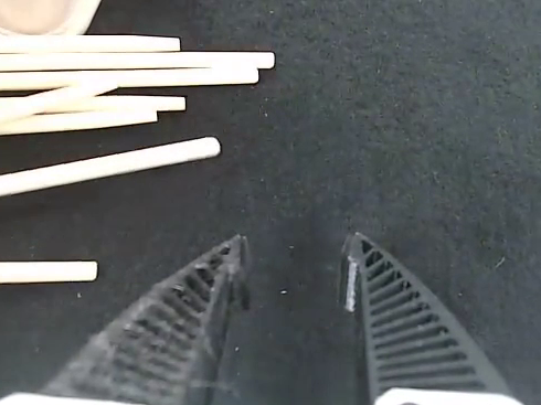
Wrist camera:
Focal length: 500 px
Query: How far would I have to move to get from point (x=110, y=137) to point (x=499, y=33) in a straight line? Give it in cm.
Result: ~16.8 centimetres.
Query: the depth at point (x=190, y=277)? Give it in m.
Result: ~0.118 metres.
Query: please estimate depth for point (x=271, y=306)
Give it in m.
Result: ~0.165 metres.
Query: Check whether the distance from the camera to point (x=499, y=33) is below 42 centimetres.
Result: Yep.
